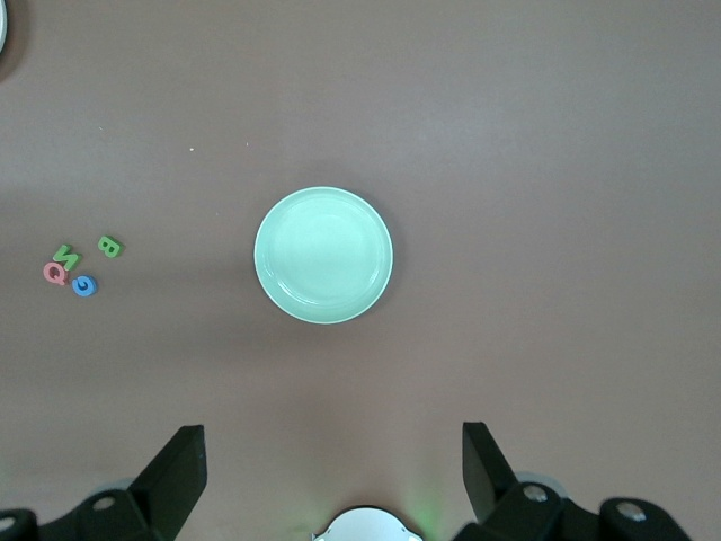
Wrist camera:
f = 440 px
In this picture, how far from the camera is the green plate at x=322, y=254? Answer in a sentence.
The depth at the green plate at x=322, y=254 is 645 millimeters.

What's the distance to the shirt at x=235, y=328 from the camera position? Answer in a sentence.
The camera can't see the shirt from here.

